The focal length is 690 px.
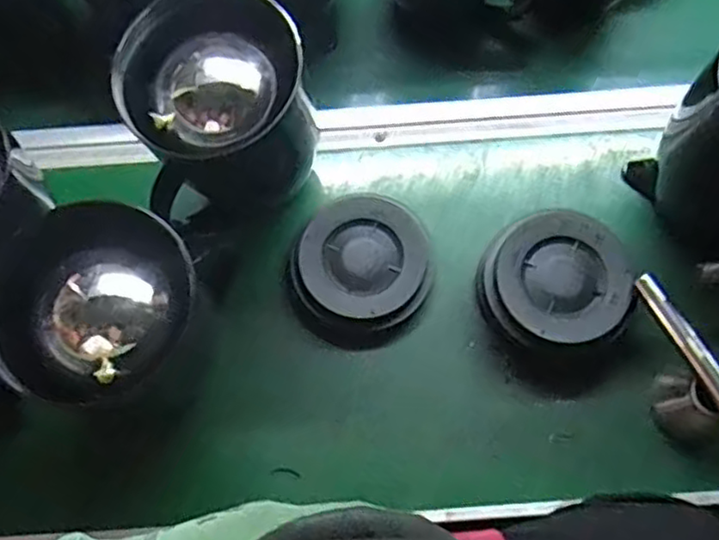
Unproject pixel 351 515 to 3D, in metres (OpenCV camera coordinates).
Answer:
(-0.004, 0.111, 0.312)

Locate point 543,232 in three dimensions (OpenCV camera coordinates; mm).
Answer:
(151, -31, 566)

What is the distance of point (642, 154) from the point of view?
0.631 m

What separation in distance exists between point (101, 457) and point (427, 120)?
1.422ft

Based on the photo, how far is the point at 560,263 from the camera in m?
0.562

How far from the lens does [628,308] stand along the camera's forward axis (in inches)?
21.63

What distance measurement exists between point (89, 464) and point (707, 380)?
519 mm

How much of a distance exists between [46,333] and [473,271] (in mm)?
345

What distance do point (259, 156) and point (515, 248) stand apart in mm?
220

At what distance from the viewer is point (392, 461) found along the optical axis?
56.2 cm

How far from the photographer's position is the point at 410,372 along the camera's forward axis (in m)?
0.584

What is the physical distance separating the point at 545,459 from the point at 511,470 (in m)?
0.030

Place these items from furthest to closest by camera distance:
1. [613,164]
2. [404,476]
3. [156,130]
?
1. [613,164]
2. [404,476]
3. [156,130]

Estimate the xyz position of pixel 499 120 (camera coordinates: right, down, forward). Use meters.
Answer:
(0.135, -0.144, 0.664)

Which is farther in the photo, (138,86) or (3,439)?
(3,439)

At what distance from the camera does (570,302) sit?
1.819 feet

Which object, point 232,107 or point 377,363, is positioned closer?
point 232,107

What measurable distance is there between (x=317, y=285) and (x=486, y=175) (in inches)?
7.61

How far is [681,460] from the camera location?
1.833 feet

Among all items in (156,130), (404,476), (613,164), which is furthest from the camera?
(613,164)

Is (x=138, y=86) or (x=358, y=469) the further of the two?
(x=358, y=469)

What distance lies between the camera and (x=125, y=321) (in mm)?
438

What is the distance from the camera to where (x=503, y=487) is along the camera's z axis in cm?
55.9
